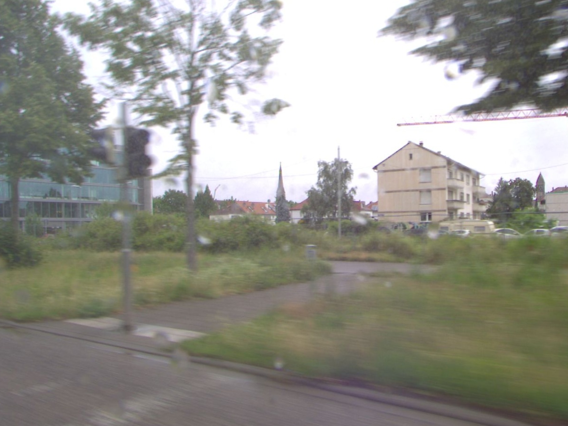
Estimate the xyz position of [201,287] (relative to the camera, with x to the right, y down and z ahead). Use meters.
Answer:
(-1.82, 1.61, 10.65)

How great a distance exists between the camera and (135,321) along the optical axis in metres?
8.21

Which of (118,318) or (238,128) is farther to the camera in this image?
(238,128)

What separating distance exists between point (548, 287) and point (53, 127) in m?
16.5

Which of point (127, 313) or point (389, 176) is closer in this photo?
point (127, 313)

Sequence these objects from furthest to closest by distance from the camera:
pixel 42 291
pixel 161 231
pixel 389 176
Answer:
1. pixel 389 176
2. pixel 161 231
3. pixel 42 291

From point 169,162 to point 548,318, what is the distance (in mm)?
9662

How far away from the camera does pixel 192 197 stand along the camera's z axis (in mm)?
12514

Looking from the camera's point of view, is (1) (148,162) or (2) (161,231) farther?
(2) (161,231)

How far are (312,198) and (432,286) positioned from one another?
2427 inches

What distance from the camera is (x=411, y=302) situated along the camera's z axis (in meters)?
8.16

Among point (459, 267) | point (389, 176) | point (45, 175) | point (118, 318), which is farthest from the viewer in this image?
point (389, 176)

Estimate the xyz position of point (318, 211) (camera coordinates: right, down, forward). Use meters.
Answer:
(5.18, -0.15, 68.22)

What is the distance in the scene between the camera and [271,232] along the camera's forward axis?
974 inches

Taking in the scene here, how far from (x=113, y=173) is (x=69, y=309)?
3.00 metres

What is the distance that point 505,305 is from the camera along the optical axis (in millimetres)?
8254

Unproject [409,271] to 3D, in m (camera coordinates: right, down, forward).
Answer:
(3.30, 1.48, 11.84)

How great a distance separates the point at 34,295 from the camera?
9922 millimetres

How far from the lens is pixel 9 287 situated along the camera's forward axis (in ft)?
36.3

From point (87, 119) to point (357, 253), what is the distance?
40.9ft

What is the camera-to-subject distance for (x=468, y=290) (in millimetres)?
9065

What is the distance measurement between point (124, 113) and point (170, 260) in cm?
1027

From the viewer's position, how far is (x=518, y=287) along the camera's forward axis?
10179mm
